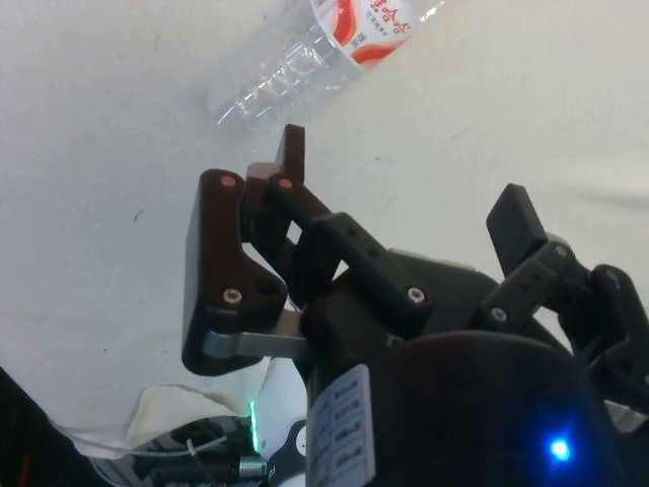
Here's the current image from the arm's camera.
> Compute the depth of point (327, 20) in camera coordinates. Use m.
0.396 m
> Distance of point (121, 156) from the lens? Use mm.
520 mm
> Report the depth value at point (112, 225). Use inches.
22.6 in
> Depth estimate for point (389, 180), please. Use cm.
57.0 cm
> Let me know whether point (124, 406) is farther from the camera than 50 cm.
Yes
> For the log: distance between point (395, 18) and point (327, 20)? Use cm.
4.4 cm
